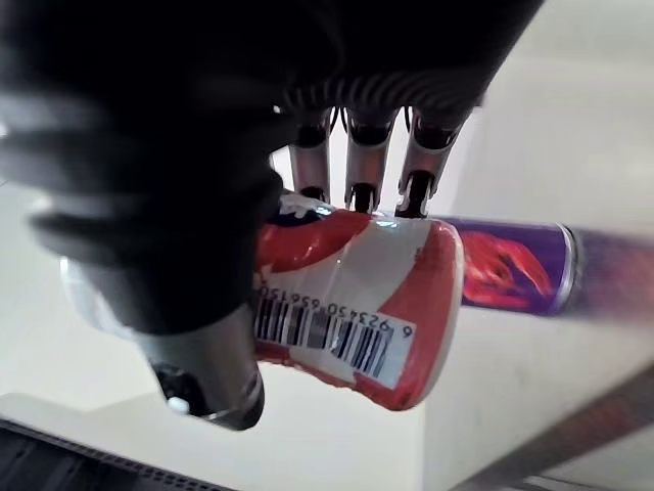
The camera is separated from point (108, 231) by 2.0 inches.
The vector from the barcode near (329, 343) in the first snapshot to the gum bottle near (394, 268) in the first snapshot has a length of 1.1 inches.
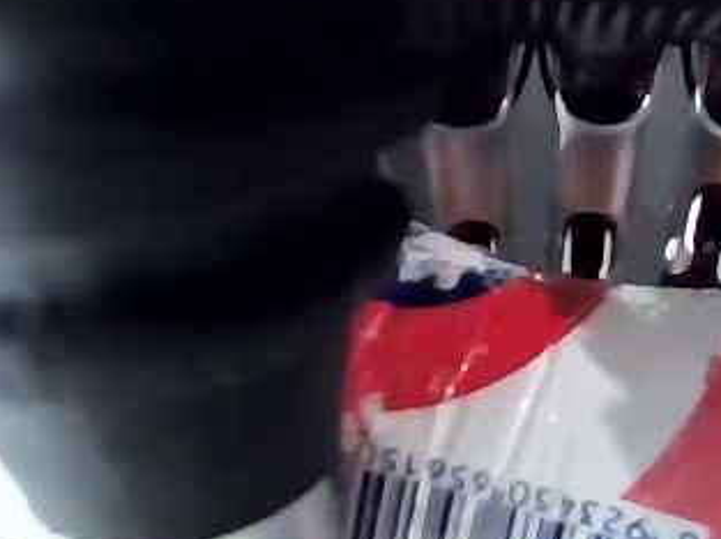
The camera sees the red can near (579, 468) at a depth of 3.4 inches.
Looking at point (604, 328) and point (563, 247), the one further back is point (563, 247).
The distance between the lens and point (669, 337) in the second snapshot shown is 3.6 inches.
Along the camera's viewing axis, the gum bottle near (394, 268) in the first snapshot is 3.6 inches out.
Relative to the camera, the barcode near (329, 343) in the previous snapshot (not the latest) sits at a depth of 3.6 inches.
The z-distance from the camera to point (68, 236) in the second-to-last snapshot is 2.0 inches.
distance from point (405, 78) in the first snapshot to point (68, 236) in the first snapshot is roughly 2.8 inches
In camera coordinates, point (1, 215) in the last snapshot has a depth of 2.0 inches.
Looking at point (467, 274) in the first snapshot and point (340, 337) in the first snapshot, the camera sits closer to point (340, 337) in the first snapshot.
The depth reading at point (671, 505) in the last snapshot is 3.1 inches.
